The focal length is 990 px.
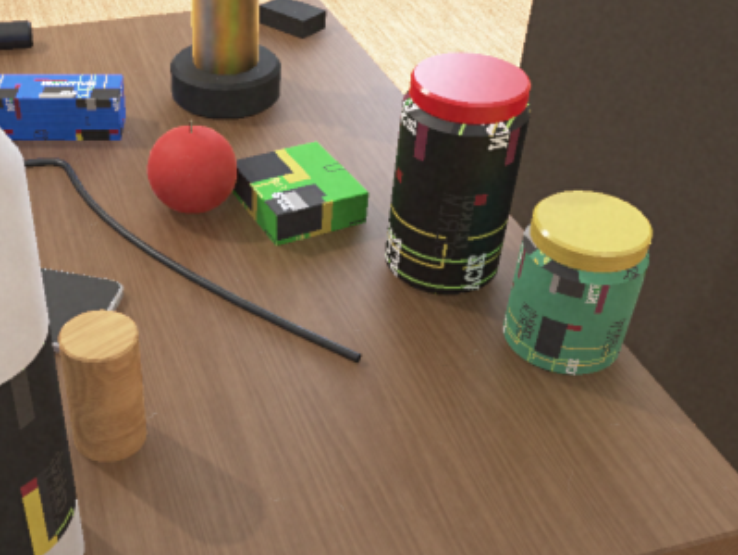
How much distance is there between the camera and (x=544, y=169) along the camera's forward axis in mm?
1287

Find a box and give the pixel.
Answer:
[300,193]

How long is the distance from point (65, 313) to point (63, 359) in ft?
0.44

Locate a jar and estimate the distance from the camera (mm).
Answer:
(455, 171), 639 mm

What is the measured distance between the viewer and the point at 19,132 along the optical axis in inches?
32.56

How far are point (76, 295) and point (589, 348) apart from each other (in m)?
0.34

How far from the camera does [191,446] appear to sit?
570mm

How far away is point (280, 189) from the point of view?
0.75 m

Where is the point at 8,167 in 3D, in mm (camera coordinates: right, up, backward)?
(-133, 41, -354)

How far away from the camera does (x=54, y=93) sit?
2.687 ft

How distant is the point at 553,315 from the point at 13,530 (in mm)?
344

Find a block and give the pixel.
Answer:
(293, 17)

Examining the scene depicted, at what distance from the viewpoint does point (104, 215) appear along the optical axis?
741mm

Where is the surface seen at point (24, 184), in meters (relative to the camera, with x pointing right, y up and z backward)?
(-0.131, 0.036, -0.366)

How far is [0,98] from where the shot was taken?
80.7cm

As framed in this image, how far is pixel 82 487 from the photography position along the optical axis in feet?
1.76
